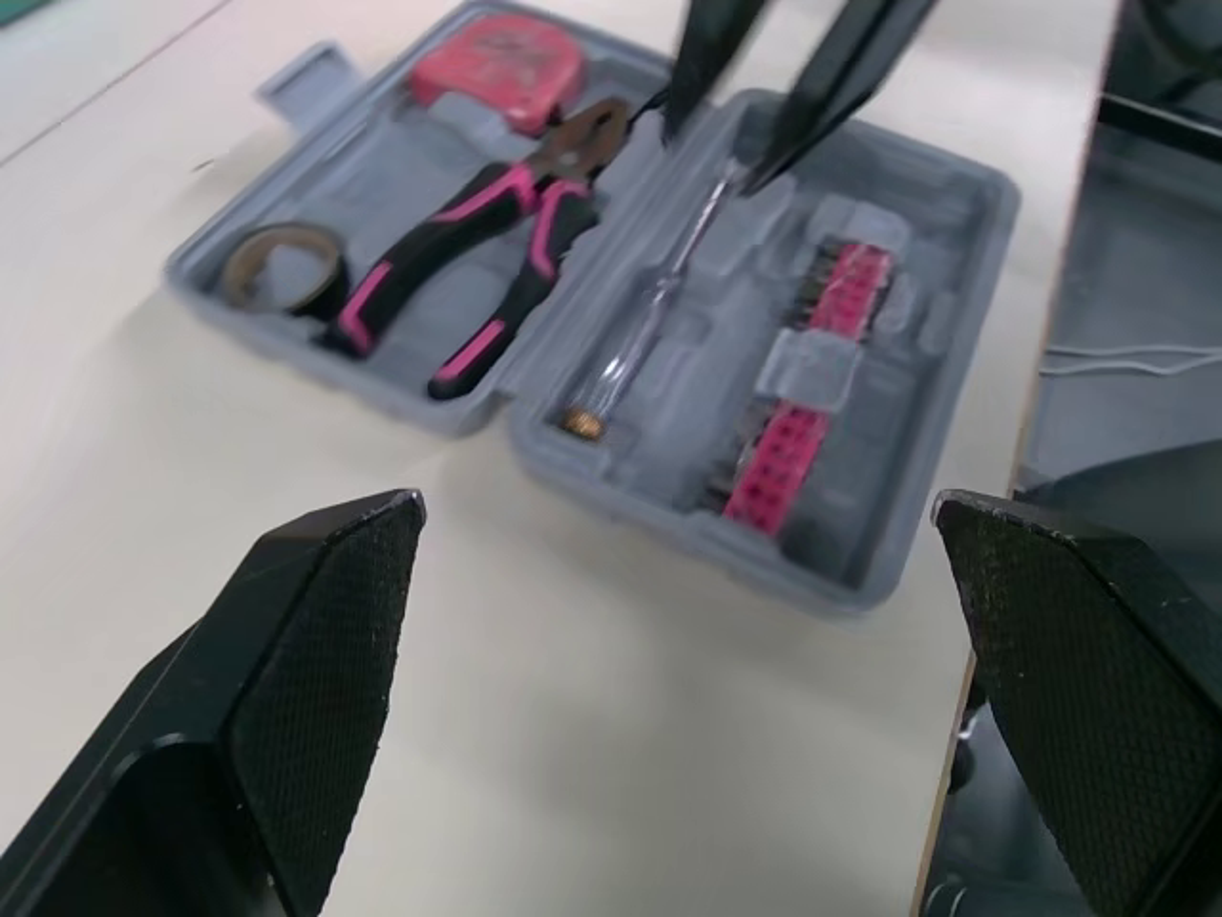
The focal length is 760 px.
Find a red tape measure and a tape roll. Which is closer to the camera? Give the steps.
Red tape measure: pixel (501, 46), depth ≈ 31.0 cm
Tape roll: pixel (273, 264), depth ≈ 25.8 cm
Compare the depths: 25.8 < 31.0
Closer: tape roll
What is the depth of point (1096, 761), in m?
0.069
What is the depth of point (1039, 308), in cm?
27.8
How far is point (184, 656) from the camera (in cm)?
6.1
